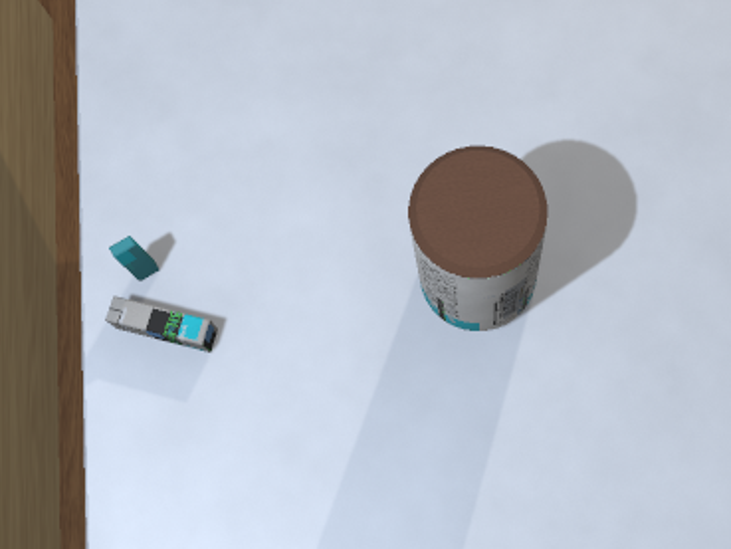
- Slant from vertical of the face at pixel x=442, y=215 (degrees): 90°
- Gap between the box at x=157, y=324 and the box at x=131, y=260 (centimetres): 1.5 centimetres
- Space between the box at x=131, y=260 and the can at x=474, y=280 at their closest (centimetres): 15.0 centimetres
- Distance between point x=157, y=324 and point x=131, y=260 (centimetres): 3.7 centimetres
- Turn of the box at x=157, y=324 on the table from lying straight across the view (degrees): 16°
